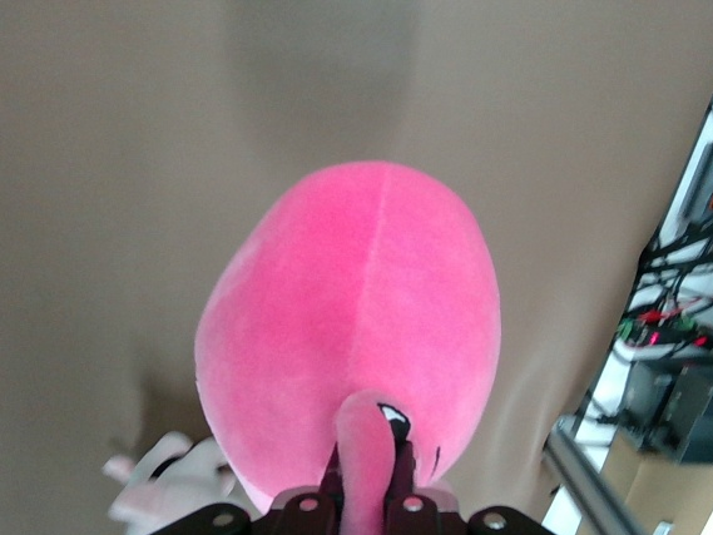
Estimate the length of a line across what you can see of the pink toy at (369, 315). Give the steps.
Real size: about 14.0 cm
Endpoints: (259, 508), (444, 186)
Size in pixels = sqrt((444 - 259)^2 + (508 - 186)^2) = 371 px
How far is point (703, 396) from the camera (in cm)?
59.4
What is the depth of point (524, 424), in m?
0.681
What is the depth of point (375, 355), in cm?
15.6
